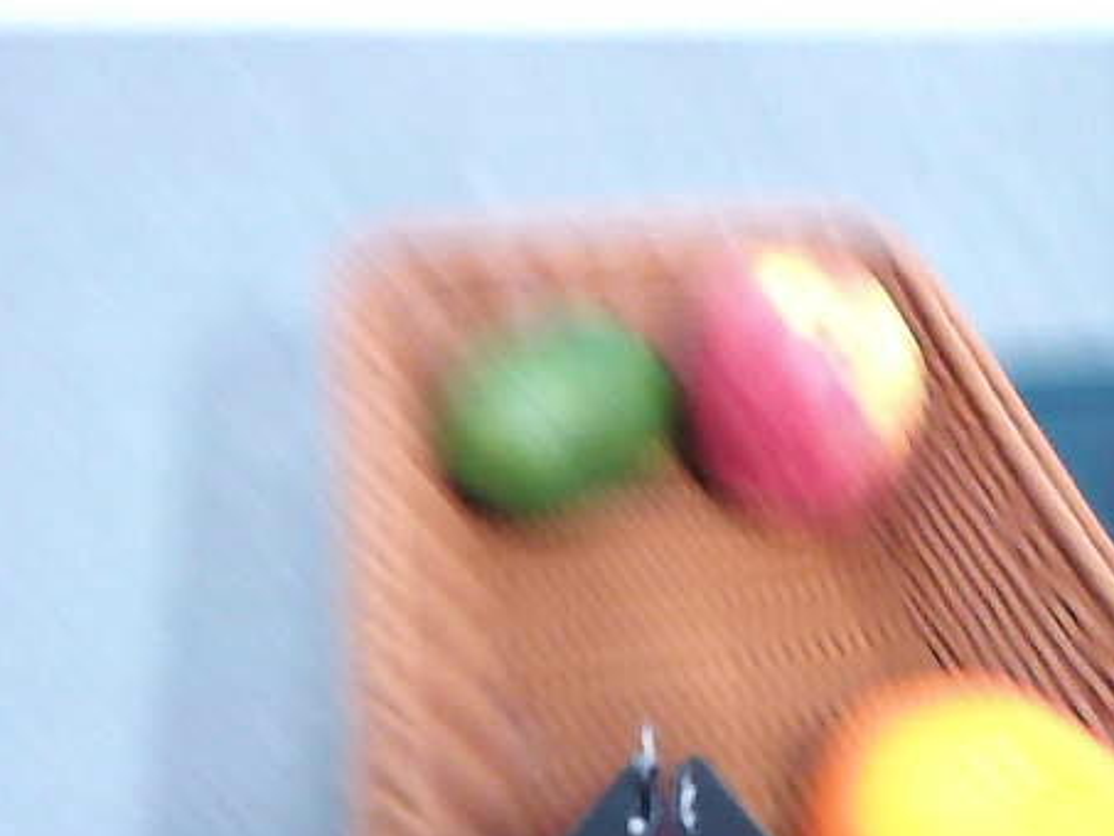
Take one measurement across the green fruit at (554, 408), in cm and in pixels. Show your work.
Real span ≈ 7.5 cm
Endpoints: (443, 462), (661, 358)
Span in the image = √((661 − 443)² + (462 − 358)²) = 242 px
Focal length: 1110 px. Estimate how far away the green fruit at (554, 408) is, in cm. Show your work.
Depth = focal length × real span / span in the image = 1110 × 7.5 / 242 = 34.4 cm
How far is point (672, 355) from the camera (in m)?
0.40
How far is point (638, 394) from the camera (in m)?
0.34
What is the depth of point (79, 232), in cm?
48.4
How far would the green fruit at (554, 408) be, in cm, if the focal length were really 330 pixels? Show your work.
Depth = focal length × real span / span in the image = 330 × 7.5 / 242 = 10.2 cm
